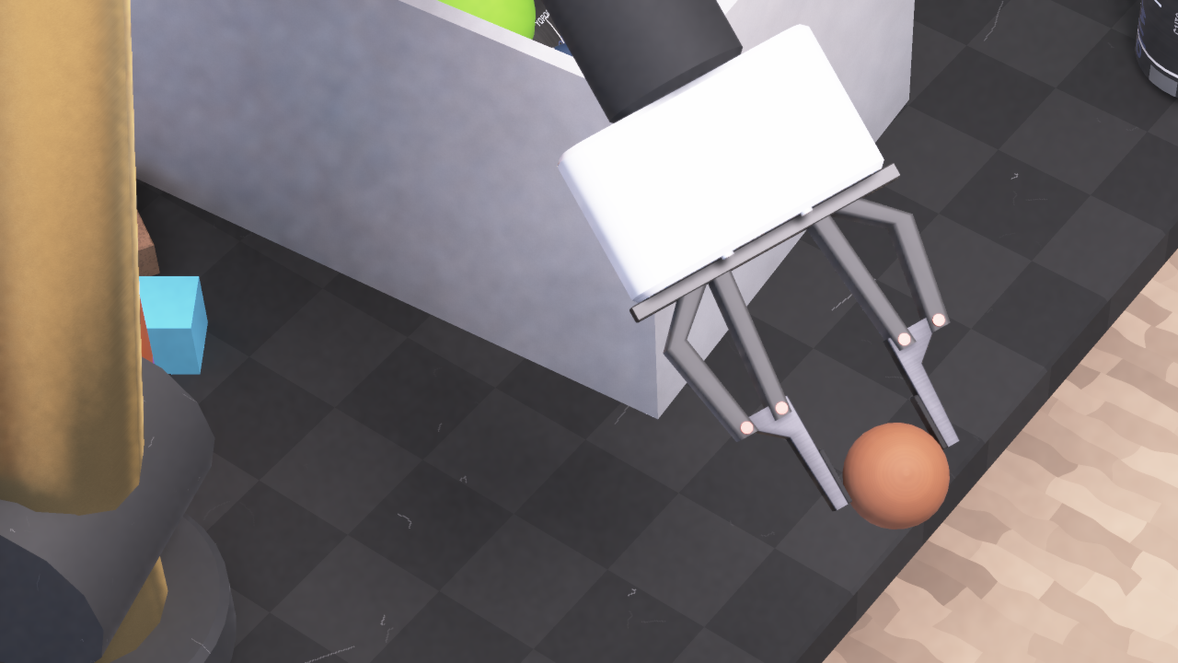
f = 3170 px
What is the distance between the camera and the ball at <895, 475>?
1.16 m
Not the pixel distance, the real one: how far is point <149, 348> from the ball at <895, 475>?
0.49 m
What is the direct line distance between point <186, 276> and point <334, 48>?
0.16 m
